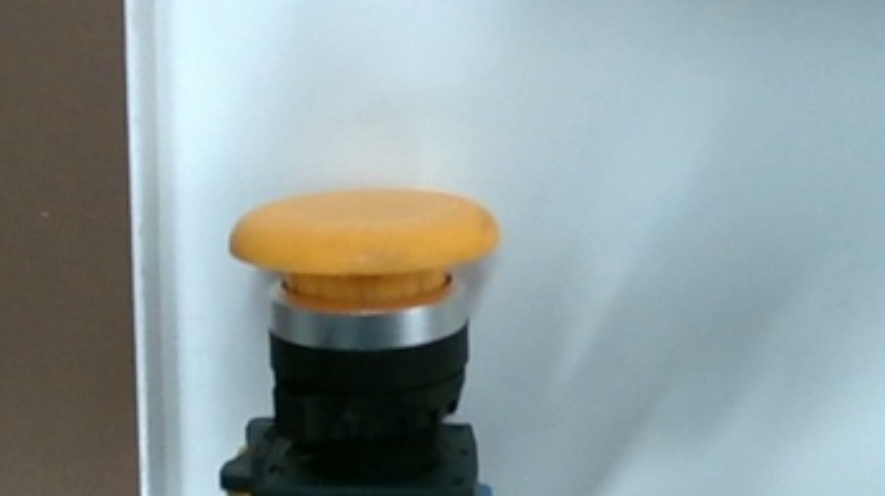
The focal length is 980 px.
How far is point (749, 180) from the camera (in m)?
0.161
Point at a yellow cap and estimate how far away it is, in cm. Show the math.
Pixel: (370, 249)
Opposite edges: (231, 250), (491, 250)
Span in pixels = 491 - 231 = 260 px
Physical span: about 3.6 cm
Distance from the camera = focal length * physical span / span in pixels = 980 * 3.6 / 260 = 13.6 cm
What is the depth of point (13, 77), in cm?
20.1
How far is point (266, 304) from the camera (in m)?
0.162
